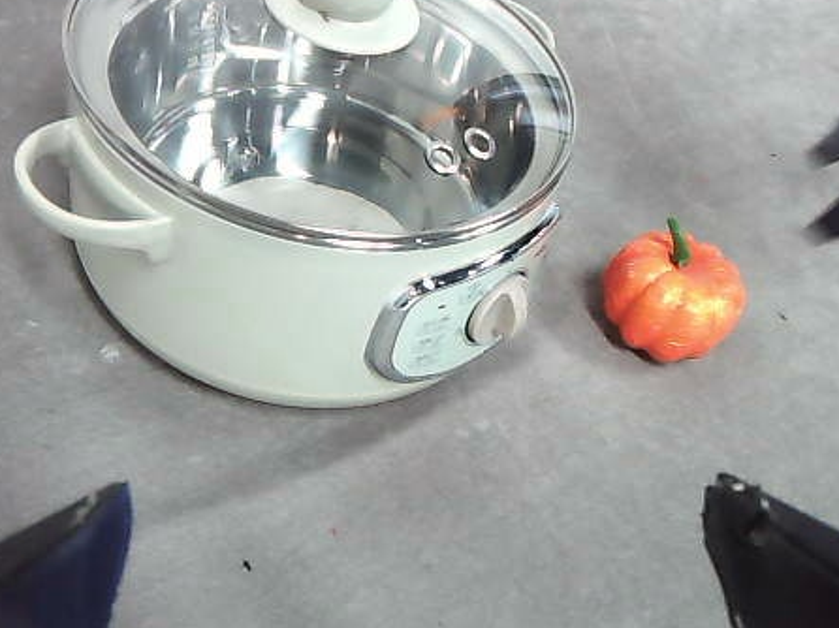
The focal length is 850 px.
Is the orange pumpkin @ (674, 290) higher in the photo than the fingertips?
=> yes
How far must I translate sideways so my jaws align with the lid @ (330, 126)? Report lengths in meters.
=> left 0.055 m
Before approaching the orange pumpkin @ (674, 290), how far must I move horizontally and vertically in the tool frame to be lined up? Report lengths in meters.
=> right 0.146 m, down 0.078 m
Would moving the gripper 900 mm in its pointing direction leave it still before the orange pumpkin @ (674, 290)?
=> no
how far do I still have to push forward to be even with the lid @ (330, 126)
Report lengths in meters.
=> 0.407 m
